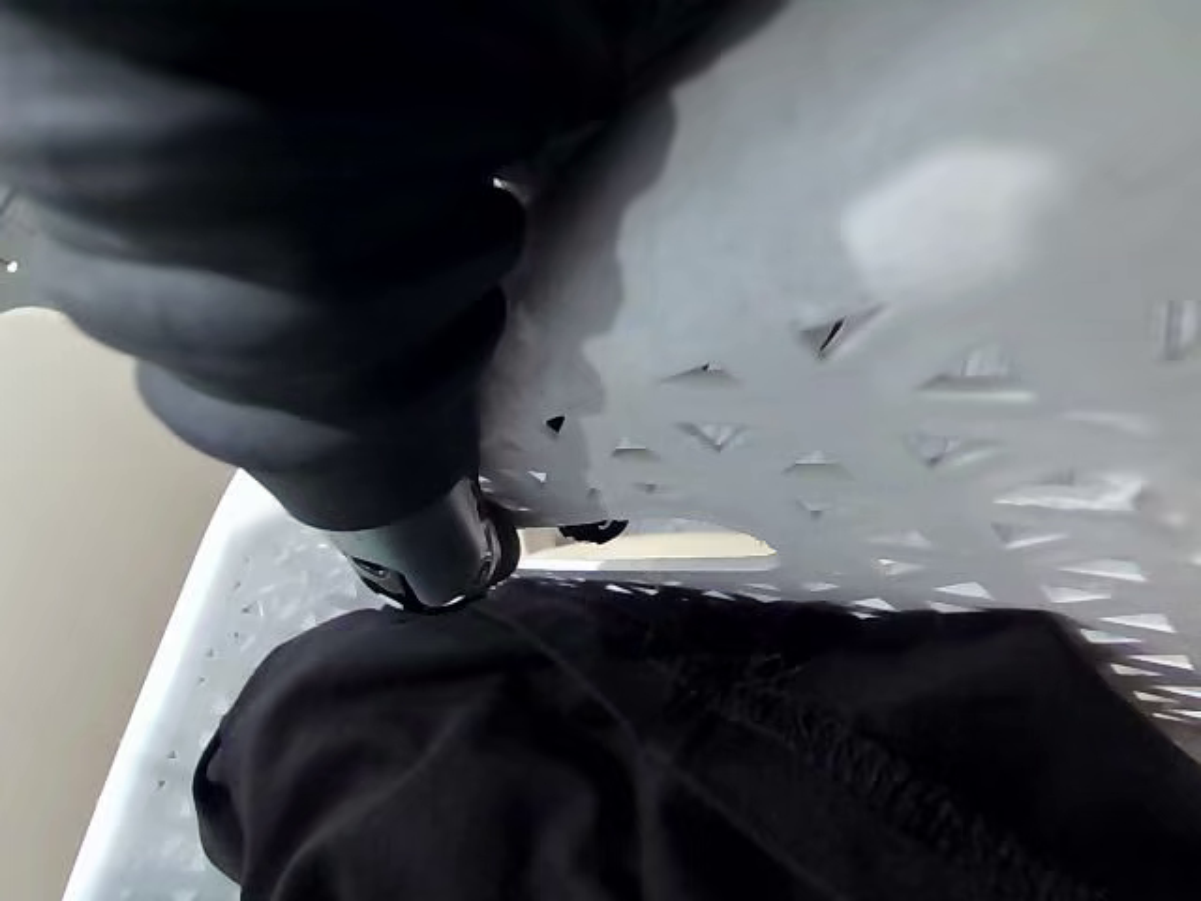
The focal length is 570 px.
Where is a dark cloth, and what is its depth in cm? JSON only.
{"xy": [689, 755], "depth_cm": 9.4}
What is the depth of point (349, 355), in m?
0.049
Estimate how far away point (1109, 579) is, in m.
0.068
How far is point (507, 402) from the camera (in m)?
0.073
